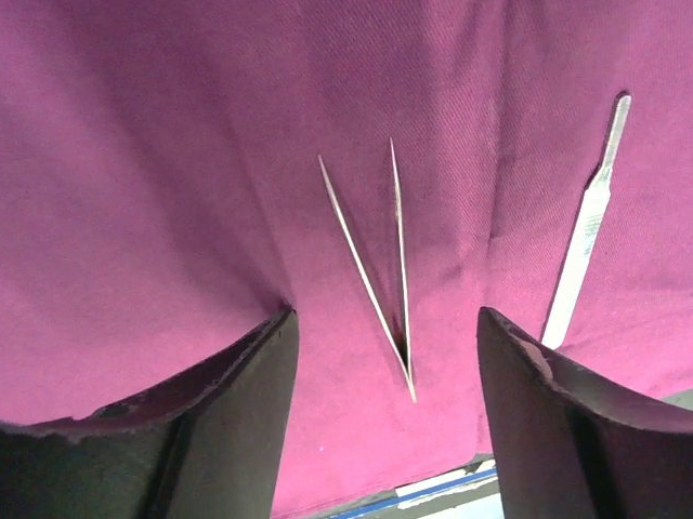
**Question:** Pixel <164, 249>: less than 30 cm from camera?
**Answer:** yes

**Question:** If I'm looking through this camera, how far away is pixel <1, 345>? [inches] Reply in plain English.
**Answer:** The z-distance from the camera to pixel <1, 345> is 5.6 in.

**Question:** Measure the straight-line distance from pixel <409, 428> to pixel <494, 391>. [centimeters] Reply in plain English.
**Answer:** distance from pixel <409, 428> to pixel <494, 391> is roughly 12.8 cm

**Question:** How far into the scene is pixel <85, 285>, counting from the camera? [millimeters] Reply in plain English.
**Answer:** The z-distance from the camera to pixel <85, 285> is 132 mm.

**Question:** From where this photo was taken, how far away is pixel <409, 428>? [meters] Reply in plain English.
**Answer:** In camera coordinates, pixel <409, 428> has a depth of 0.237 m.

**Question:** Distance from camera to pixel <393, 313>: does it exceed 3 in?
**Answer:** yes

